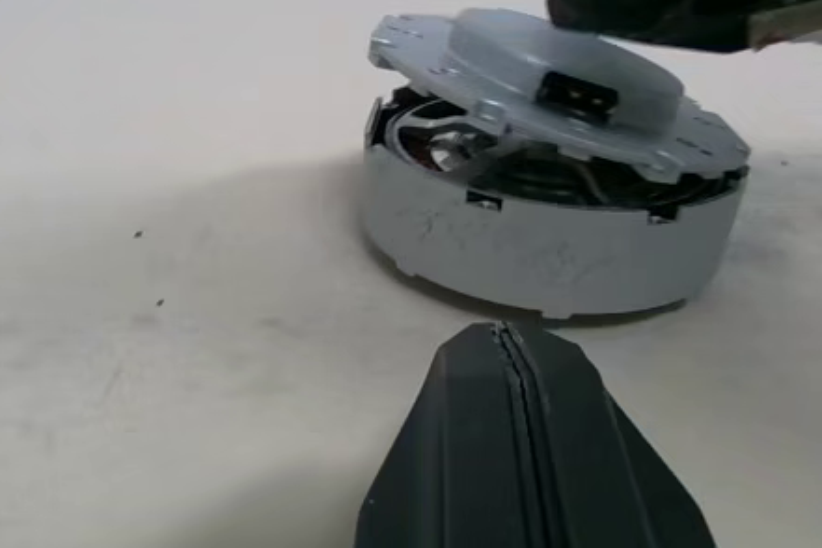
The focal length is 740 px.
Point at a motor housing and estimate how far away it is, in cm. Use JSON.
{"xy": [541, 237], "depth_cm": 12.9}
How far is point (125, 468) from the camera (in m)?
0.101
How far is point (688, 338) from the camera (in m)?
0.142
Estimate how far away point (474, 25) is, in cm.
14.4
